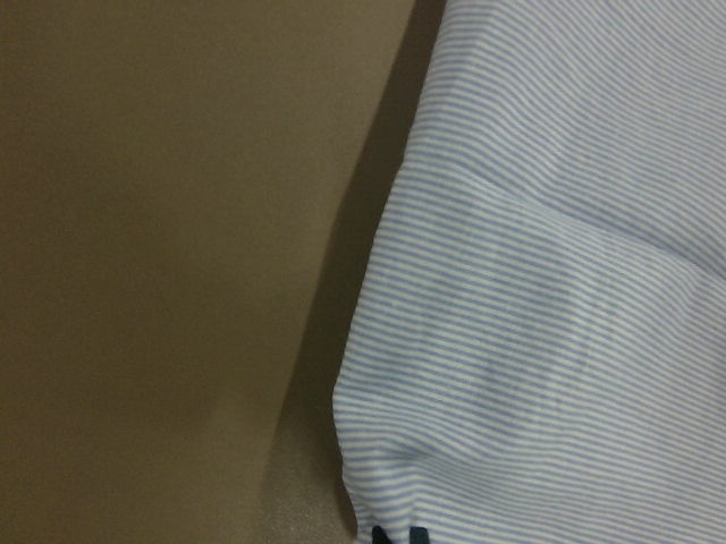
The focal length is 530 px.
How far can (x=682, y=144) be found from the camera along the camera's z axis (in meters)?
0.189

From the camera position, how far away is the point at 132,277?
148mm

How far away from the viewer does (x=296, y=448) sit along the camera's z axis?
0.542ft

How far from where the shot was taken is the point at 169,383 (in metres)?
0.153

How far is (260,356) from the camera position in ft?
0.525

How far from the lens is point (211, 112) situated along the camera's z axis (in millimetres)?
152

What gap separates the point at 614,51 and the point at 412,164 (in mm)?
88

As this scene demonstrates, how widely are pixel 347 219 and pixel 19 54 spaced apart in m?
0.098

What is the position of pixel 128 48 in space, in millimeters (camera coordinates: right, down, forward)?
(-65, -63, 145)

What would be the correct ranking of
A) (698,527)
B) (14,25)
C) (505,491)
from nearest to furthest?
(14,25) → (505,491) → (698,527)

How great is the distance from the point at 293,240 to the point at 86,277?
5.8cm

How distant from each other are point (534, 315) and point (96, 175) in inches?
5.15

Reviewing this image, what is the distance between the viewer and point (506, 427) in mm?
153

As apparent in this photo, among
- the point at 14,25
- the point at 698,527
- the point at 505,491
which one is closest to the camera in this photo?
the point at 14,25

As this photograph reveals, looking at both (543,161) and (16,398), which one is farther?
(543,161)

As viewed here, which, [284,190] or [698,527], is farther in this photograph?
[698,527]

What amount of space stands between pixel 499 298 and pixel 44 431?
0.132 meters

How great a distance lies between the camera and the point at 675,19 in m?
0.188

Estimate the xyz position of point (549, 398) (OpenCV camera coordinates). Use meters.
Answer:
(0.055, 0.037, 0.157)

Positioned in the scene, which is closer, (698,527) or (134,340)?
(134,340)

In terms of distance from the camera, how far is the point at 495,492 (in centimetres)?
15.8

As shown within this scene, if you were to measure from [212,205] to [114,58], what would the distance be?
0.047 m

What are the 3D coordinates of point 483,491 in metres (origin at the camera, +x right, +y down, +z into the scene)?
(0.036, 0.064, 0.157)
